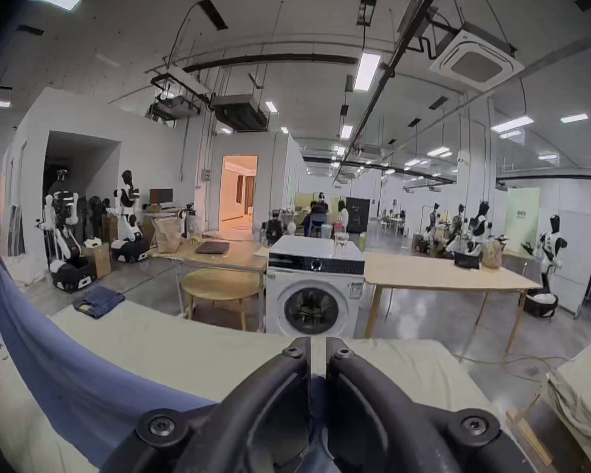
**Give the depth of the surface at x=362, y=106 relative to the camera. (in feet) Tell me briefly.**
Close to 22.9 feet.

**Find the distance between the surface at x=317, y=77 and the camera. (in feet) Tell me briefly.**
18.2 feet, roughly.

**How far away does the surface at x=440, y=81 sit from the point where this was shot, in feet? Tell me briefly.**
The surface at x=440, y=81 sits about 13.4 feet away.

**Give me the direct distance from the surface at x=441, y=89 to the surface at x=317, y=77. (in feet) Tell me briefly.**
About 12.6 feet.

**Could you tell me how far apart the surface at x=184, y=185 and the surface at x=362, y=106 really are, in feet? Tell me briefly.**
My estimate is 22.3 feet.

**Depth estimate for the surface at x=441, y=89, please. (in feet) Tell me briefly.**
Around 14.6 feet.

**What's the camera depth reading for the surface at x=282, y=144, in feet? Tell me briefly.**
Approximately 19.4 feet.

